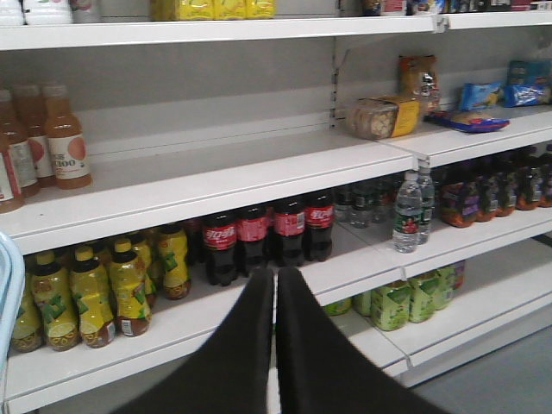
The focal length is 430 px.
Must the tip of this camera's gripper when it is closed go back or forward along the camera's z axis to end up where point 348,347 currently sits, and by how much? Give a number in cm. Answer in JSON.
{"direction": "back", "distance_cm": 4.1}

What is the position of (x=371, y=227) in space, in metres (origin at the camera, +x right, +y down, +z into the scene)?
(0.299, 0.100, 1.300)

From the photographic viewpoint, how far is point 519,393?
4.041 feet

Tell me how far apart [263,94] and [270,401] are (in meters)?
0.76

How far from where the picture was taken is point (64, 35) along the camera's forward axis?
587mm

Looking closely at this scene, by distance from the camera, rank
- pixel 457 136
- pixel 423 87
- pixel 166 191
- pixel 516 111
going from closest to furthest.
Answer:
pixel 166 191 < pixel 457 136 < pixel 423 87 < pixel 516 111

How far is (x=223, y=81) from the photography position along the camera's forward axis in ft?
3.53

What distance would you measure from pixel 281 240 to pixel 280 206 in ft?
0.29

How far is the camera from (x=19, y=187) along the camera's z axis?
758 mm

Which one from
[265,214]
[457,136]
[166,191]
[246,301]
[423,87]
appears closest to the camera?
[246,301]

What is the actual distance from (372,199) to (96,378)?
86.5 centimetres

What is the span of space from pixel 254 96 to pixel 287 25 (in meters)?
0.40

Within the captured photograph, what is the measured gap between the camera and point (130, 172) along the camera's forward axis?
3.015 feet

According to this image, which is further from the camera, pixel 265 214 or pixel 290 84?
pixel 290 84

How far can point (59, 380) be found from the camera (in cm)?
76.9

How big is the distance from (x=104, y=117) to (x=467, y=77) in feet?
3.85

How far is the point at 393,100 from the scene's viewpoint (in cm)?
112.5

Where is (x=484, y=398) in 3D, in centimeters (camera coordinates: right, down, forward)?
(60.1, 57.9, 122.1)

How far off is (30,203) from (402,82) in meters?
1.05

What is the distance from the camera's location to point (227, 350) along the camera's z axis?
2.98 inches

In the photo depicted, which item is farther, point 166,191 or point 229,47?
point 229,47

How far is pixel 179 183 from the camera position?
0.85 meters

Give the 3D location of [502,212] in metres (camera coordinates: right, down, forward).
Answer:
(0.718, 0.056, 1.342)

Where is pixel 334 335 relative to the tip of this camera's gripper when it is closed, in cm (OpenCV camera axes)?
(1.2, -0.3, -3.8)

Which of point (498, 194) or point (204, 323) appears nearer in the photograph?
point (204, 323)

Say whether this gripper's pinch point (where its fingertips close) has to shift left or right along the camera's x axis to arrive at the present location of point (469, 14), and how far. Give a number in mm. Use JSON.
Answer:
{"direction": "right", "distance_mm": 410}

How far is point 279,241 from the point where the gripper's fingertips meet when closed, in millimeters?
948
